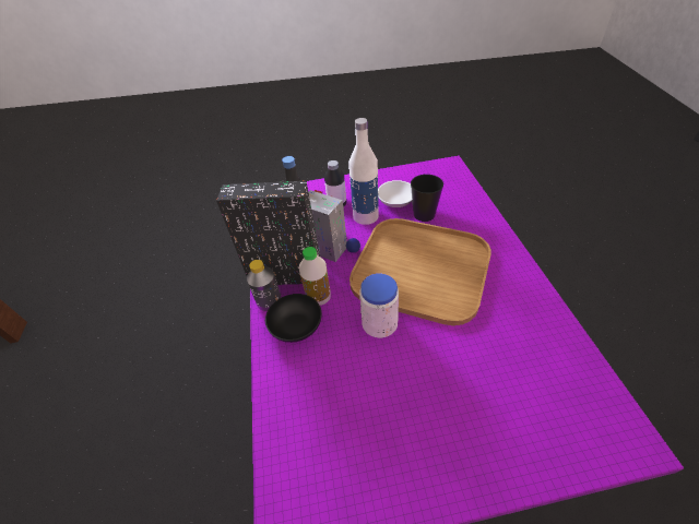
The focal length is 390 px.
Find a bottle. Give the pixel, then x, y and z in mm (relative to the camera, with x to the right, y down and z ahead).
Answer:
[315, 276], at (-77, 33, 873)

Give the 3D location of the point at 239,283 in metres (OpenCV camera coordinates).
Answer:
(-0.621, 0.120, 2.207)

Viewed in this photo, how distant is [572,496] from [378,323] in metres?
0.44

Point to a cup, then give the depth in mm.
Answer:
[426,201], 1064 mm

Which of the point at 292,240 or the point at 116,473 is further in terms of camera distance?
the point at 116,473

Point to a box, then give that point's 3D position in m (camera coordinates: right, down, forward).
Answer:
(270, 225), at (-0.173, -0.080, 0.854)

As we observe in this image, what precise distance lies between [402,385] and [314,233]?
1.283ft

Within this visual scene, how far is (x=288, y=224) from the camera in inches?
33.50

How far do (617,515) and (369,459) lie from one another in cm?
122.0

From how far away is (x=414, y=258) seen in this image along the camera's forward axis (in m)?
1.03

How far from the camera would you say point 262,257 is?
0.93 m

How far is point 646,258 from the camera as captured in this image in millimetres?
2127

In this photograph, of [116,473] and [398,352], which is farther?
[116,473]

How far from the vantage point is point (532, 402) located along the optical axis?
2.478ft

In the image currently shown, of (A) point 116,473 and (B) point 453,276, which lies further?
(A) point 116,473

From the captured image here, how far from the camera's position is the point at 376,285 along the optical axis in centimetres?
80.5

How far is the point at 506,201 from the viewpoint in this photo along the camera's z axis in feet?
8.30

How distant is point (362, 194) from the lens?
41.80 inches

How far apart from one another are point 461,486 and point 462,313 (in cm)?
36.0

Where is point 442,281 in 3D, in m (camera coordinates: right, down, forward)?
(0.232, 0.048, 0.971)
